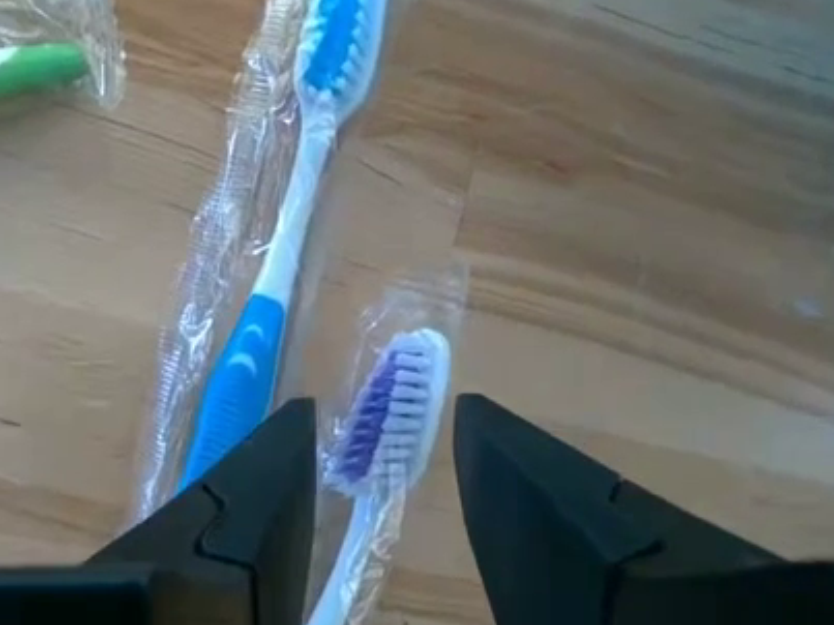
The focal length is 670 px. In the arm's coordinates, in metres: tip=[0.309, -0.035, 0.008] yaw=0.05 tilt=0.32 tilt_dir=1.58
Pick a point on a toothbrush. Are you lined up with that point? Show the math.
Toothbrush: at (344, 21)
Going straight down, the gripper lands at: (391, 406)
Error right in the picture ≈ -0.009 m
Error up in the picture ≈ 0.067 m
Picture right, in the arm's axes = (cos(yaw), sin(yaw)) = (cos(0.05), sin(0.05)) = (0.999, 0.050)
Picture up, in the arm's axes = (-sin(yaw), cos(yaw)) = (-0.050, 0.999)
Move = error right * picture right + error up * picture up = -0.009 * (0.999, 0.050) + 0.067 * (-0.050, 0.999) = (-0.012, 0.066) m
Goal = tip + move = (0.309, -0.035) + (-0.012, 0.066) = (0.297, 0.031) m
Distance to move = sqrt((-0.012)^2 + 0.066^2) = 0.067 m
Lined up (within 0.02 m)? 0.067 >= 0.02, so no
